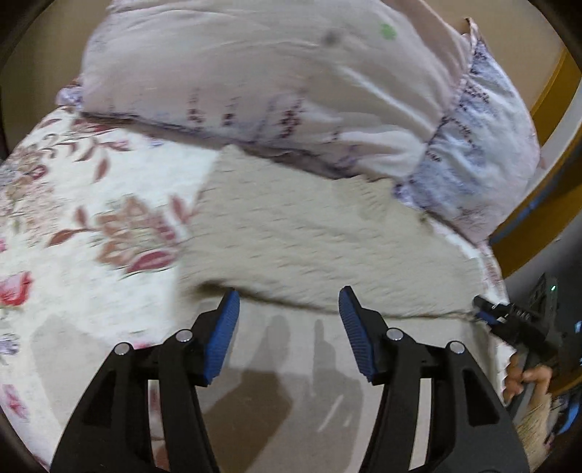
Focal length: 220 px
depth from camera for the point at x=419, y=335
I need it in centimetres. 19.0
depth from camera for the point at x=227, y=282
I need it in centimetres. 14.7
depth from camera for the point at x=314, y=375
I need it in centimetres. 13.1
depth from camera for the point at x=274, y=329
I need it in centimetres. 14.1
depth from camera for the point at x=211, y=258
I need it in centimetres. 15.4
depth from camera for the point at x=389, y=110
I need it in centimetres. 21.7
